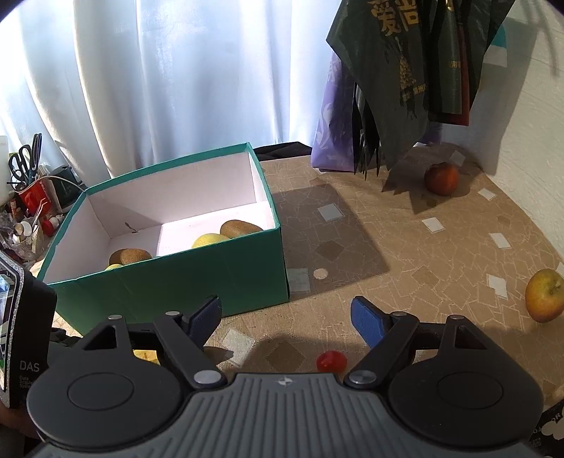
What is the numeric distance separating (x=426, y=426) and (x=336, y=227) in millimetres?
351

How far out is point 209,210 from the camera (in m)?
0.424

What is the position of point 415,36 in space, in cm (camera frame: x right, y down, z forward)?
(18.8, -29.0, 26.1)

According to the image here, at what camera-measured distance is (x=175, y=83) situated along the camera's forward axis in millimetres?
477

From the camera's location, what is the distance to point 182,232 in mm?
395

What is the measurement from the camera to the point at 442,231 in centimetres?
35.4

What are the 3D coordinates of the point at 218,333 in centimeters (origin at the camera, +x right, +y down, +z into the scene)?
(-7.2, 10.5, 26.8)

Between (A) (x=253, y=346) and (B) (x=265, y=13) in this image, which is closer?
(A) (x=253, y=346)

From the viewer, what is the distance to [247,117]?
0.587 metres

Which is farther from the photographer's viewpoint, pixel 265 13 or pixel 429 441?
pixel 265 13

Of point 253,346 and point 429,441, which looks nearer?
point 429,441

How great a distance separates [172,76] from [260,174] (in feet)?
1.293

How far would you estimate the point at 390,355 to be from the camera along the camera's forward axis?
65mm

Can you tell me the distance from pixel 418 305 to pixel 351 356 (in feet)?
0.336

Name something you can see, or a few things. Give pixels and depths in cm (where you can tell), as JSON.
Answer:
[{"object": "black armband", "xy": [25, 352]}, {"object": "dark green bag", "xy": [398, 70], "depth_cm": 27.6}]

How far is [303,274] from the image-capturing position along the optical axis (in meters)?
0.322

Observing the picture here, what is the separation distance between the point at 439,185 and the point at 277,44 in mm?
451

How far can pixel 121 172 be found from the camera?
553mm
